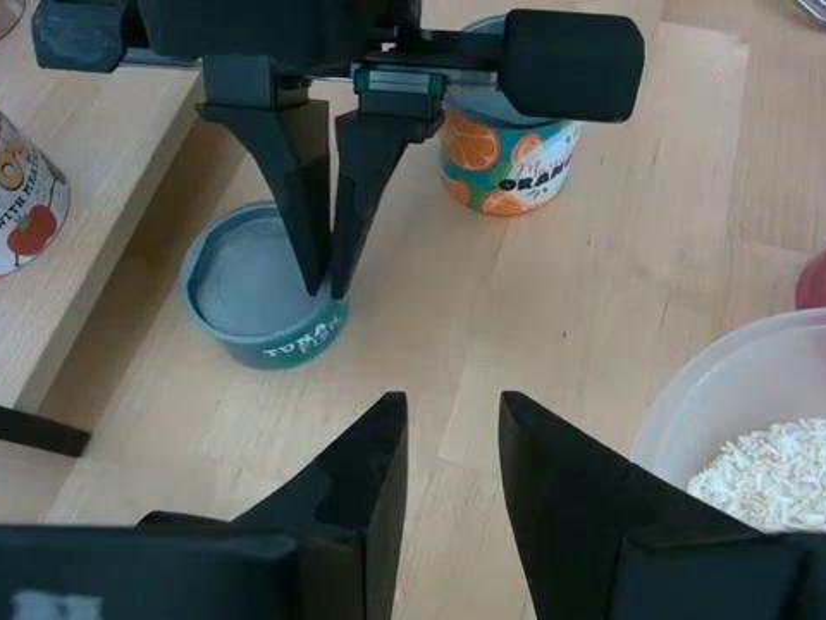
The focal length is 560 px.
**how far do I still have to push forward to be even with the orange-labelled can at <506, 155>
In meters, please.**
0.138 m.

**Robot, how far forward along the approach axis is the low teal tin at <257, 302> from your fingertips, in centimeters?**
11.4 cm.

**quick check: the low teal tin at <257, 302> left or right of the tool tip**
Left.

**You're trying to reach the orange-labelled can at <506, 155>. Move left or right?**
Right.

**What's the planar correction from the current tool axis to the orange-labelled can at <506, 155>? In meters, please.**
Right 0.033 m, up 0.039 m.

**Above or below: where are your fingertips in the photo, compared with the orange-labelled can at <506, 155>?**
Below.

